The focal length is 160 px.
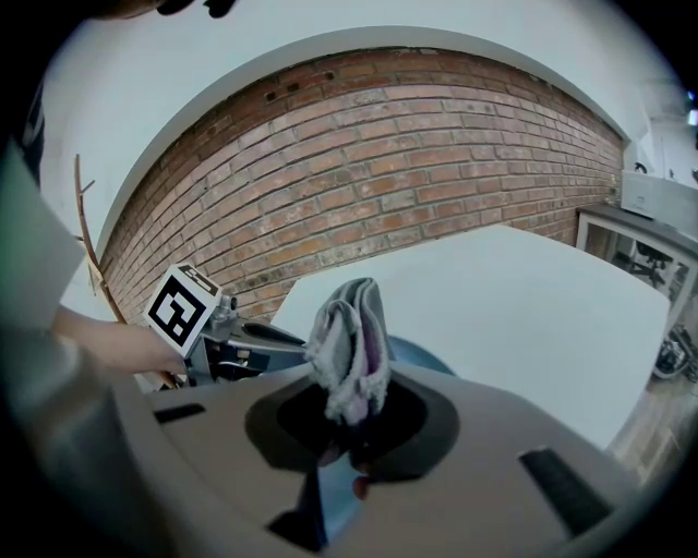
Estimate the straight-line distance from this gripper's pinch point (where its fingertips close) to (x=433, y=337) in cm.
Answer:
16.8

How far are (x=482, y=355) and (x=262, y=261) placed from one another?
652 mm

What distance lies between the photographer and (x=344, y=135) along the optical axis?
0.408 meters

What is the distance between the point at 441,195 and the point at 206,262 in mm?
926

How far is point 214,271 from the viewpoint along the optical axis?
1.859 feet

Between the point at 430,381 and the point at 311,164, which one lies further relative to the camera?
the point at 311,164

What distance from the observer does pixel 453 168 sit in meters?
0.448

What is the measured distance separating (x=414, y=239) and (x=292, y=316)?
0.452 meters

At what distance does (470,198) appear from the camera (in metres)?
0.487

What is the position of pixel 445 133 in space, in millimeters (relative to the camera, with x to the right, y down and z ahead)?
(295, -470, 399)

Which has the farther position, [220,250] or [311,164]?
[220,250]

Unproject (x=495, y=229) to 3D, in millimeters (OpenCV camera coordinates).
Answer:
(509, -173, 483)

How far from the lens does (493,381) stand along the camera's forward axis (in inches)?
5.21

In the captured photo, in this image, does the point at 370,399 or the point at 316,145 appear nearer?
the point at 370,399

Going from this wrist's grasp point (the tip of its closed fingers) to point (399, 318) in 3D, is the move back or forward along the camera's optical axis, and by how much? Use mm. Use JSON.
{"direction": "forward", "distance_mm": 169}

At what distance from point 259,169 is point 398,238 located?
1.688 ft

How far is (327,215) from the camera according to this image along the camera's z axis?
505 millimetres

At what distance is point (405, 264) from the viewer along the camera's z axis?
451 mm

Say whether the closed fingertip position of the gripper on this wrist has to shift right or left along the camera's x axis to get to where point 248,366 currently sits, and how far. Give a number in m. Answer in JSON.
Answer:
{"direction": "left", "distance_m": 0.113}

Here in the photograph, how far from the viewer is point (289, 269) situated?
574 millimetres

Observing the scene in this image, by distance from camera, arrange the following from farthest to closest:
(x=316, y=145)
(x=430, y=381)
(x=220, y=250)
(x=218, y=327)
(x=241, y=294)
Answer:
(x=241, y=294) > (x=220, y=250) > (x=316, y=145) > (x=218, y=327) > (x=430, y=381)

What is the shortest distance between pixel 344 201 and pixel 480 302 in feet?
1.470

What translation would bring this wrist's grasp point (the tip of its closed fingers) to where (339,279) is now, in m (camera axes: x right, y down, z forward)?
(-0.038, -0.046, 0.376)

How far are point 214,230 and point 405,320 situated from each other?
27.67 inches

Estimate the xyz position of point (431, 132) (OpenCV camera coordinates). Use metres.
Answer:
(0.243, -0.463, 0.401)

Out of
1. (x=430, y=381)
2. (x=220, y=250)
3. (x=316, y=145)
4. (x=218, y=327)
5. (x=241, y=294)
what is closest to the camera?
(x=430, y=381)

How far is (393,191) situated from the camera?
1.575 feet
